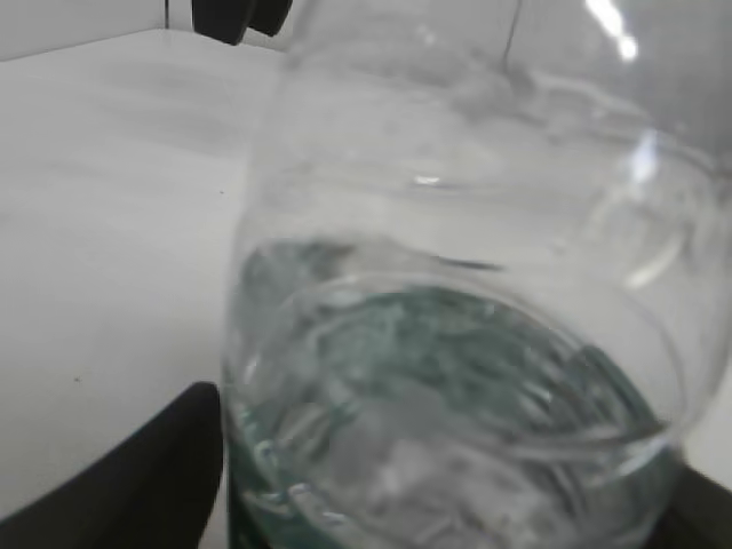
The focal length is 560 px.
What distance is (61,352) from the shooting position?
20.1cm

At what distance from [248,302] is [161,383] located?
0.055 meters

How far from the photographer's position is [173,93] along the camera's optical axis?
49.3cm

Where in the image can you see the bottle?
(456, 343)

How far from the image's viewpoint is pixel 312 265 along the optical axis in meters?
0.277

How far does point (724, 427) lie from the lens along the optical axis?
0.739 feet

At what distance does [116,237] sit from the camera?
27.6 centimetres

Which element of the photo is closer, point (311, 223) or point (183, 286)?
point (183, 286)

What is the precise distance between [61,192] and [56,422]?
171mm

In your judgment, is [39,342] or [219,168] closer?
[39,342]

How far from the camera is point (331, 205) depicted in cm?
34.2

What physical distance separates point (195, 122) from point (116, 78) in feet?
0.404

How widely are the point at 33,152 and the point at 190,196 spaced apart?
0.343 feet

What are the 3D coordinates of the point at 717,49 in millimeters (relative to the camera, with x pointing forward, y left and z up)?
(607, -377, 221)

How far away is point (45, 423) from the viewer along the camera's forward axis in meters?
0.174

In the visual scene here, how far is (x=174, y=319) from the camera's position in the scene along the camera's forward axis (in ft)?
0.750

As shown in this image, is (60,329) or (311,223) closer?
(60,329)

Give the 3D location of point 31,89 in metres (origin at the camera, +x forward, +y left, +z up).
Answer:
(0.444, 0.261, 0.130)
